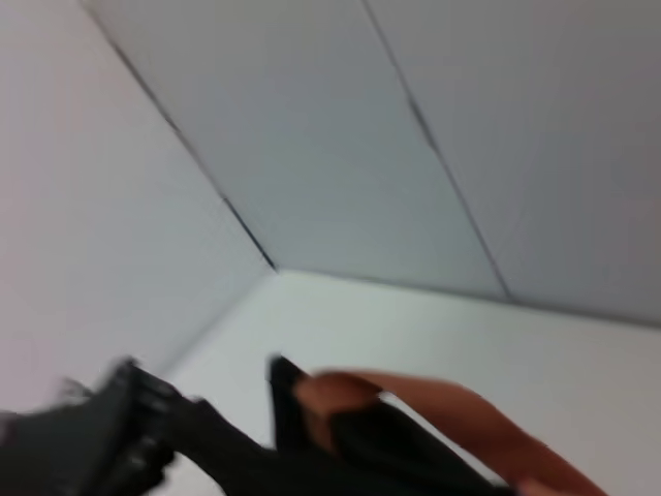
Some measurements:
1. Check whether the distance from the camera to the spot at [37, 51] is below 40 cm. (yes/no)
No.
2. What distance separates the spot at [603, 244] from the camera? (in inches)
The spot at [603, 244] sits about 17.3 in away.
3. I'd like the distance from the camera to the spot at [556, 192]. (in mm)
Somewhere near 432 mm.
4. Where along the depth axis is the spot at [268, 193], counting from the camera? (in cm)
Roughly 74.4 cm from the viewpoint.
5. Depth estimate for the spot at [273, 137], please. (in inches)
It's about 25.6 in away.
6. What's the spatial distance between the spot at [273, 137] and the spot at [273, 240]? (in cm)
About 20.7 cm apart.
